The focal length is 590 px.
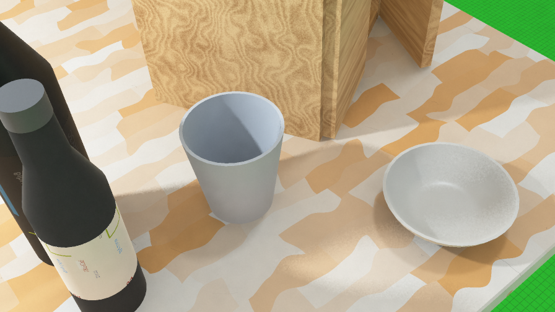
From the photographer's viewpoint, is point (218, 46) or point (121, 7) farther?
point (121, 7)

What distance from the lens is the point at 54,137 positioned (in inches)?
14.48

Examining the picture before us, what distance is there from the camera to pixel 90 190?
402mm

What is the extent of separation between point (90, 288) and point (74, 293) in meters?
0.023

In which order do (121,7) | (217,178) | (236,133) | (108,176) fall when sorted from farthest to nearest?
1. (121,7)
2. (108,176)
3. (236,133)
4. (217,178)

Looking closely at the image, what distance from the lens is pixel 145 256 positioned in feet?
1.784

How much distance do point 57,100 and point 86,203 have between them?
88 millimetres

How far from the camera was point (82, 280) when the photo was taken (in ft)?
1.468

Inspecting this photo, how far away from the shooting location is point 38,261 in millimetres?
544

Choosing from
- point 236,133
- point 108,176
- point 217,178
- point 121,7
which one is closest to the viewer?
point 217,178

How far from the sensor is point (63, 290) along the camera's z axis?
0.523 m

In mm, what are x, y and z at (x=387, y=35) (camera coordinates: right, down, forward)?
(141, -154, 756)

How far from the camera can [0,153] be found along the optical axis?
0.425 m

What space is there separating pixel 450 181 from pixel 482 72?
18.5 centimetres

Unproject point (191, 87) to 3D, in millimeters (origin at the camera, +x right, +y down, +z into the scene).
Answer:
(-95, -75, 648)

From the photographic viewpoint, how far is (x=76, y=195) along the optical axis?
0.393 meters

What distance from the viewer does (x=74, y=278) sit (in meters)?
0.447

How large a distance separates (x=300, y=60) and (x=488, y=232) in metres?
0.233

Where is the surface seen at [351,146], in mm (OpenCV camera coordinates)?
(79, -10, 628)

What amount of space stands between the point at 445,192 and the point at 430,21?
0.202 metres

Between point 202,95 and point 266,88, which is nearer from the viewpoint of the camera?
point 266,88

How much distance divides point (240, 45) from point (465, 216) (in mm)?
270
